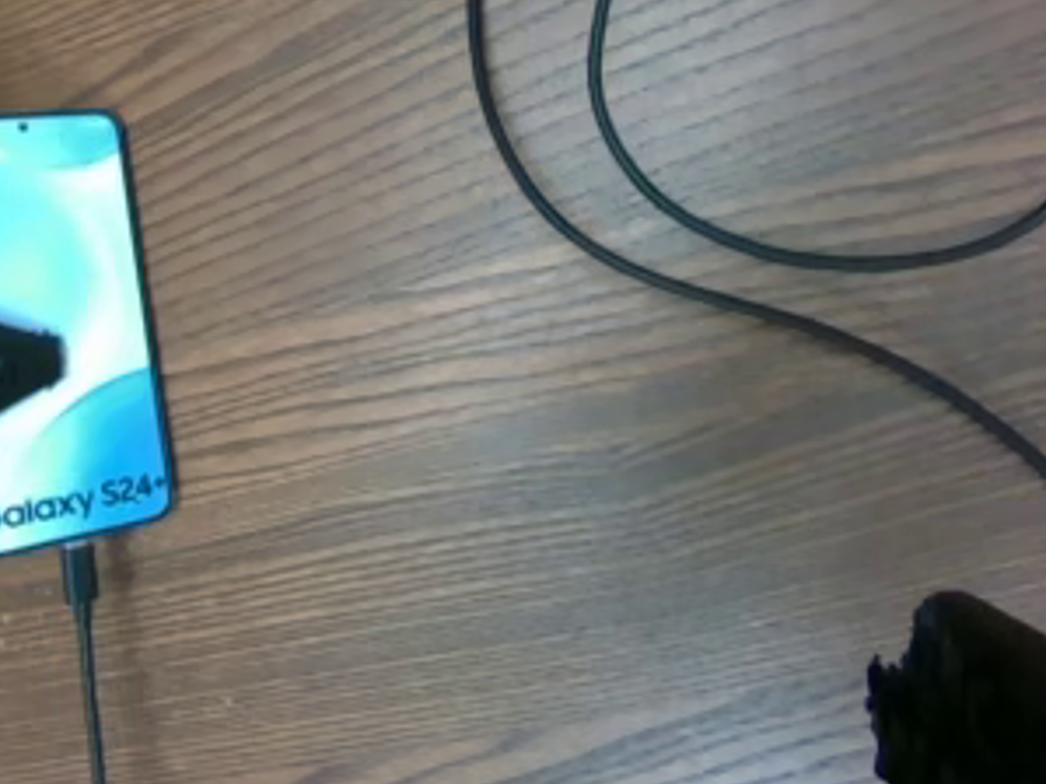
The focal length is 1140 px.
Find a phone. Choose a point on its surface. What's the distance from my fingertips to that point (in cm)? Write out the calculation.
Where the fingertips would meet: at (354, 646), depth: about 9.5 cm
Phone: at (29, 180), depth: about 43.6 cm
Ahead = object depth - fingertip depth = 43.6 - 9.5 = 34.1 cm
Right of the fingertips: about -12.5 cm
Down from the fingertips: about -5.4 cm
Straight-line distance = sqrt(ahead^2 + right^2 + down^2) = sqrt(34.1^2 + (-12.5)^2 + (-5.4)^2) = 36.7 cm
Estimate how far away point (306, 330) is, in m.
0.426
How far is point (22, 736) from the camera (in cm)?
45.5
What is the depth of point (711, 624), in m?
0.387
